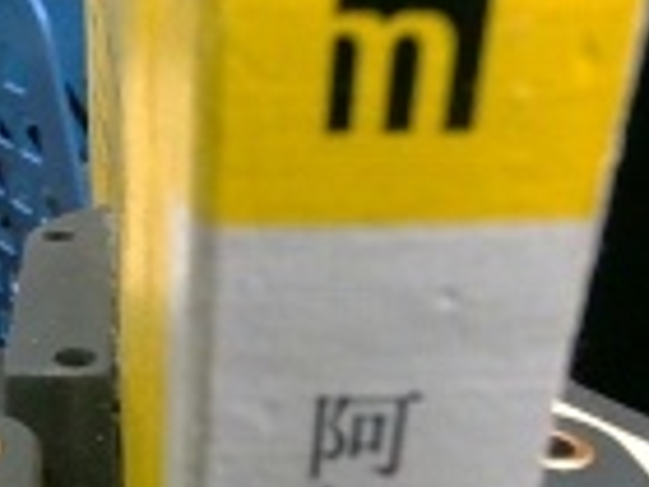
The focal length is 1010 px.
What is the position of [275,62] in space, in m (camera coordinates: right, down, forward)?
(-0.002, -0.007, 0.043)

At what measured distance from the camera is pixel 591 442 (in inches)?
3.32

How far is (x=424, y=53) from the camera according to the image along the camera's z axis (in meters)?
0.044

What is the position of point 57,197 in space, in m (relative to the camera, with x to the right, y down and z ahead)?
(-0.075, -0.013, 0.279)

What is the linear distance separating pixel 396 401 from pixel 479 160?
0.013 meters

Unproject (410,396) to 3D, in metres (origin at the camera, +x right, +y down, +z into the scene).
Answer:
(0.004, 0.008, 0.051)

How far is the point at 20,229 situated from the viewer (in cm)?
30.0

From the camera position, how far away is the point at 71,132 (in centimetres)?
26.6

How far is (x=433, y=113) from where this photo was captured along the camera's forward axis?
0.046 meters

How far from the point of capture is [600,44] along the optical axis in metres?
0.046

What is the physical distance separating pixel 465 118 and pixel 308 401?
15 mm

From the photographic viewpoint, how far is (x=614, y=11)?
0.046 metres

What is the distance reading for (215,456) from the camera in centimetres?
5.0

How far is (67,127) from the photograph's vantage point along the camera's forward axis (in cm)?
26.5
